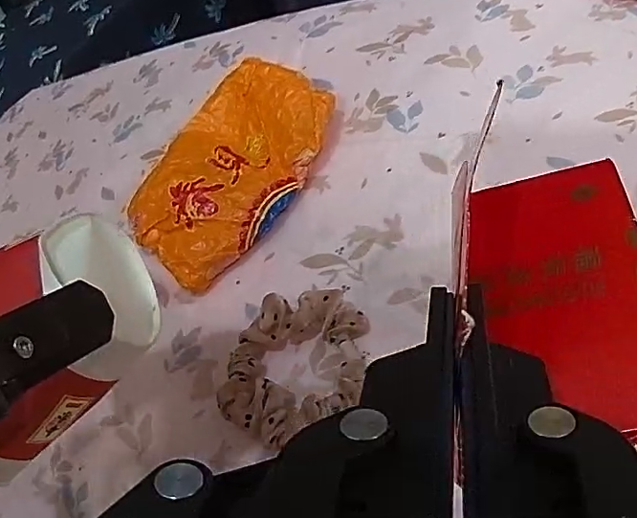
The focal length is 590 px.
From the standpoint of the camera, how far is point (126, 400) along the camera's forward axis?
0.294 meters

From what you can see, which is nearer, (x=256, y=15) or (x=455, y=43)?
(x=455, y=43)

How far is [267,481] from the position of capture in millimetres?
77

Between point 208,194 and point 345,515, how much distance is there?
25.3 cm

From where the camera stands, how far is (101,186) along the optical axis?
398 mm

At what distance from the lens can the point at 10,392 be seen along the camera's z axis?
4.91 inches

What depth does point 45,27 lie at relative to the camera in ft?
2.345

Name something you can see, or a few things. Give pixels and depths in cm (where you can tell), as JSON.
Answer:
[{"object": "orange foil wrapper", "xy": [230, 188], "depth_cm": 31.1}, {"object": "red envelope", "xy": [580, 293]}, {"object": "beige dotted scrunchie", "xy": [293, 365], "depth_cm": 26.7}]

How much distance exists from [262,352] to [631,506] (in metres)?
0.222

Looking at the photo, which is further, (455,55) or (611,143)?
(455,55)

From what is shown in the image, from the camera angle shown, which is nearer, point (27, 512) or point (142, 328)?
point (142, 328)

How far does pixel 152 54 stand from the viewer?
0.484m

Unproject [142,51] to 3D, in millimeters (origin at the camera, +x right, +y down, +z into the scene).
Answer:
(-229, -246, 691)

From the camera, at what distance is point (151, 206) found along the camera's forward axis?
12.51 inches

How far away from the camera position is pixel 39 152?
1.562 feet

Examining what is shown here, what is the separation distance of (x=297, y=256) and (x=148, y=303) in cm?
12.5

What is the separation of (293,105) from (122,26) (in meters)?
0.439

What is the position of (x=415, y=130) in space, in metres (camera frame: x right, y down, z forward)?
(0.052, -0.069, 0.311)
